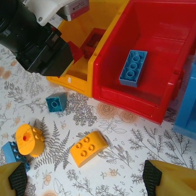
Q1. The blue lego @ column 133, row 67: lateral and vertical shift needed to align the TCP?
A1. Move the gripper 9.2 centimetres right and 0.3 centimetres up.

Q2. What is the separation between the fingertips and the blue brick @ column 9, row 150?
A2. Estimated at 27.6 centimetres.

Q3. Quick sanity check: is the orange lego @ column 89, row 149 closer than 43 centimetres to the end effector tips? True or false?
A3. true

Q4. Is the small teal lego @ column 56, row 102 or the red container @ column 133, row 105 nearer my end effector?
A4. Nearer: the red container

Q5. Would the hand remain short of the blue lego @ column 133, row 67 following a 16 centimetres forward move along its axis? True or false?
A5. true

